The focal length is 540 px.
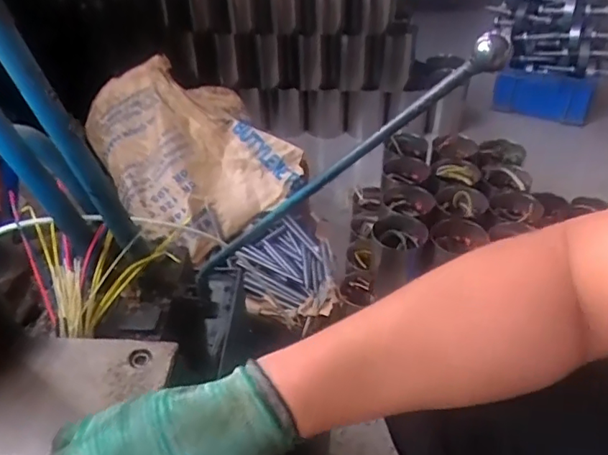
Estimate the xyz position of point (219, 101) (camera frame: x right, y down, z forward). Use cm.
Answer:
(-18.9, -28.3, 120.3)

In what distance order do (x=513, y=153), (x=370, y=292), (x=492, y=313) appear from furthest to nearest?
(x=513, y=153) > (x=370, y=292) > (x=492, y=313)

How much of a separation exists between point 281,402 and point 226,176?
79.7 centimetres

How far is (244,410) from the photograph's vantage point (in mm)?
324

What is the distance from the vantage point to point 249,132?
108.7 centimetres

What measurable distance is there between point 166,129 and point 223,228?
8.97 inches

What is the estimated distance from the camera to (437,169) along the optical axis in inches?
40.73

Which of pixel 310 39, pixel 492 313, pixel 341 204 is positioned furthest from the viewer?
pixel 310 39

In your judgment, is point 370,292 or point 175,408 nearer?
point 175,408

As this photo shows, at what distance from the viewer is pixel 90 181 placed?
55.0cm

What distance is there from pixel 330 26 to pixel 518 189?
2.461 feet

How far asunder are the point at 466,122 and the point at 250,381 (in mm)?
1593

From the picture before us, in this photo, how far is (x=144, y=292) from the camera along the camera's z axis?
0.655 metres

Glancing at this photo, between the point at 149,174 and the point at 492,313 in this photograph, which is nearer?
the point at 492,313

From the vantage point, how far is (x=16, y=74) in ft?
1.551

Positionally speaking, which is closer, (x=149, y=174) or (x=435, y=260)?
(x=435, y=260)

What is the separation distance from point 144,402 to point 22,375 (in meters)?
0.202

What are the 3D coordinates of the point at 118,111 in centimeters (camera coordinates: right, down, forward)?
(-38.0, -23.8, 110.1)

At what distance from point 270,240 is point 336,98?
715 mm

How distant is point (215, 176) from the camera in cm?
107.3

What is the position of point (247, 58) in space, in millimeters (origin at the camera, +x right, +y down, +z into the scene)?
(-168, -505, 1601)

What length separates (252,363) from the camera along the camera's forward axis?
361 mm

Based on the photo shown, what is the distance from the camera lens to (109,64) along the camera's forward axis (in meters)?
1.261
